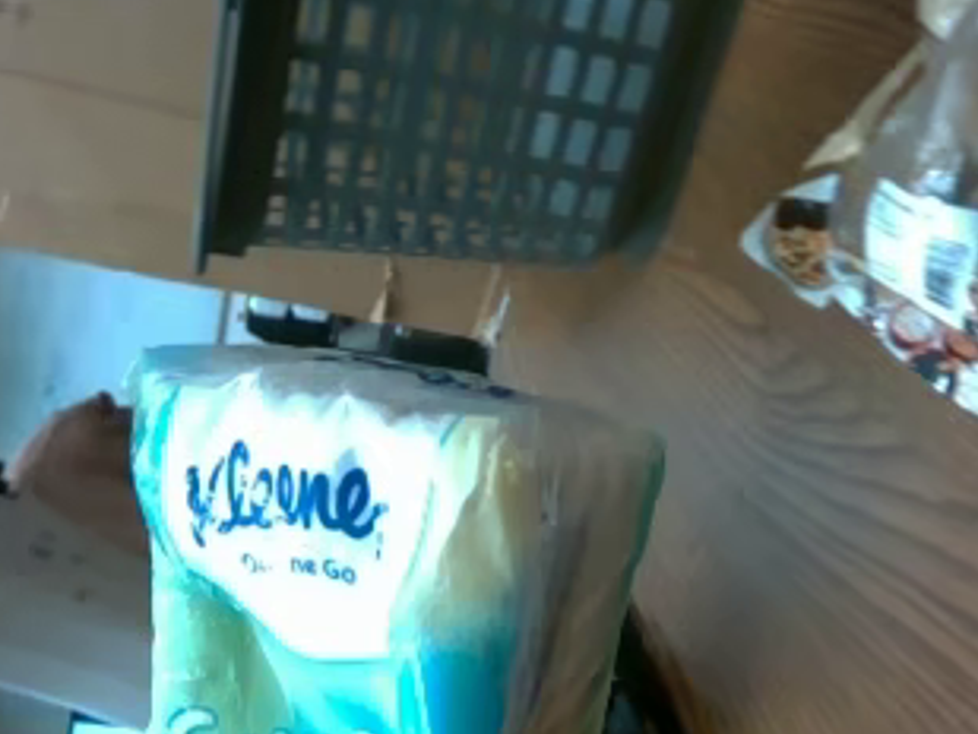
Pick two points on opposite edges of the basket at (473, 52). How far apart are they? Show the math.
Real size ≈ 28.2 cm
Opposite edges: (216, 66), (716, 66)
Size in the image = 716 - 216 = 500 px
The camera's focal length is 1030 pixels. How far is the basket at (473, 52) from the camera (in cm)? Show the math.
Depth = focal length × real size / size in the image = 1030 × 28.2 / 500 = 58.1 cm
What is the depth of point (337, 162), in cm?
56.7
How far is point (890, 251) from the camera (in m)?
0.35
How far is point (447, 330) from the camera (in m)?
1.01
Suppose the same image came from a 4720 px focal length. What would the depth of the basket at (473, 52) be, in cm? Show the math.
Depth = focal length × real size / size in the image = 4720 × 28.2 / 500 = 266.2 cm
